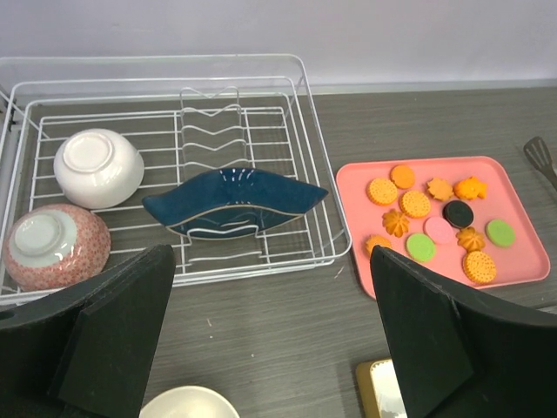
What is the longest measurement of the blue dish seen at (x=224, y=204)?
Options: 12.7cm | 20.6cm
20.6cm
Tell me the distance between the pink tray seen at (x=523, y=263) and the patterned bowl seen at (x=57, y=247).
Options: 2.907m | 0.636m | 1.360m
0.636m
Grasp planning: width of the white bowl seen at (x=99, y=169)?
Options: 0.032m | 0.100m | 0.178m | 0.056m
0.100m
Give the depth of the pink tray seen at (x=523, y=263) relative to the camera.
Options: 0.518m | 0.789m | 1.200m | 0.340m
0.518m
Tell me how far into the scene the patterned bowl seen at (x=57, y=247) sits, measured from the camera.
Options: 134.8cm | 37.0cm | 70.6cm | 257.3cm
37.0cm
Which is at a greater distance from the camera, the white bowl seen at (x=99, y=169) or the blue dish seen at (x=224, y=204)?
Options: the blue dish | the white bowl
the white bowl
